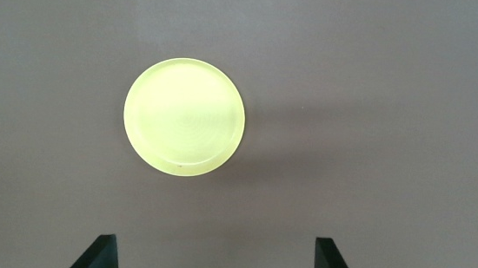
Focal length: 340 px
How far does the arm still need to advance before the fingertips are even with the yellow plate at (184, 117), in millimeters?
about 373 millimeters
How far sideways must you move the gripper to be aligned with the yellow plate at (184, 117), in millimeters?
75 millimeters left
